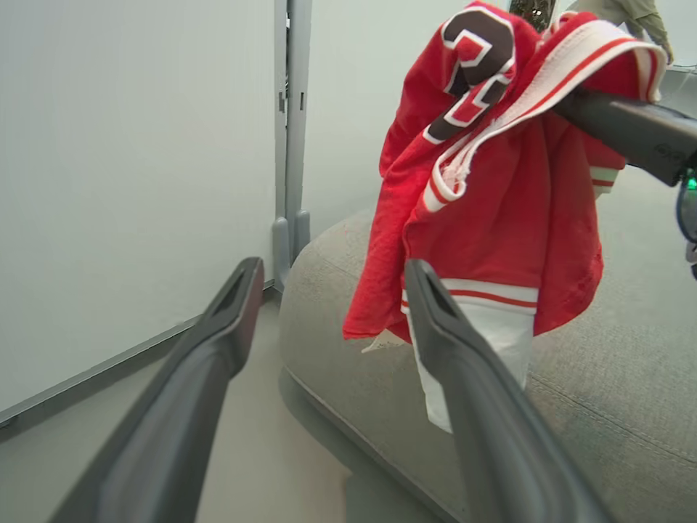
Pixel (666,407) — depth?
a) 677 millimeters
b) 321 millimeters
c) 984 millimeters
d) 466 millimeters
b
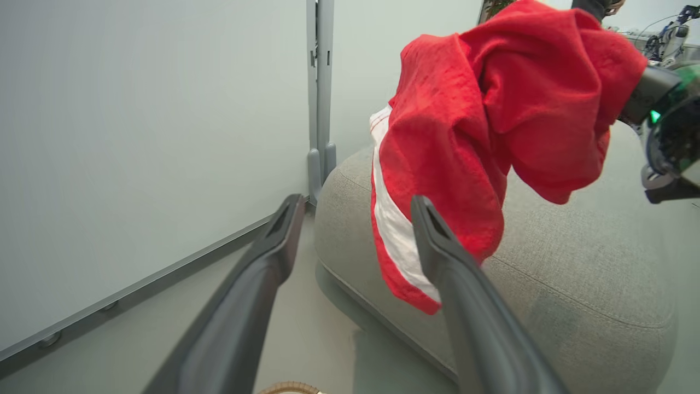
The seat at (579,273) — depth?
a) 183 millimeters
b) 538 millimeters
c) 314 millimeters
c
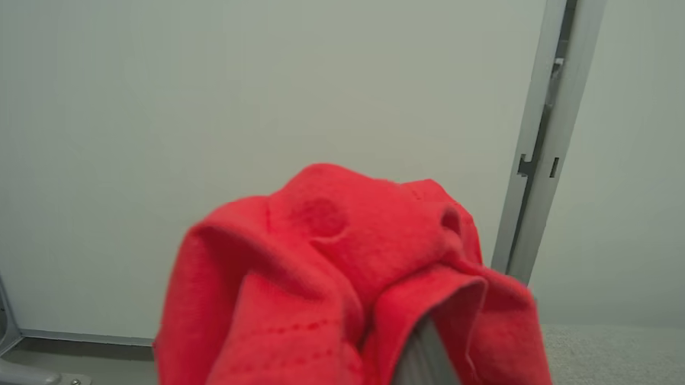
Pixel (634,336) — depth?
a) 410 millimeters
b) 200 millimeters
a
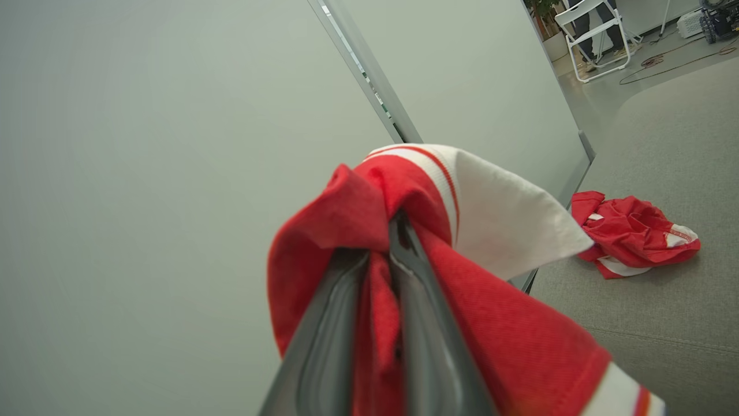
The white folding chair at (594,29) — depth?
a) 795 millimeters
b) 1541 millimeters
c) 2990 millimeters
c
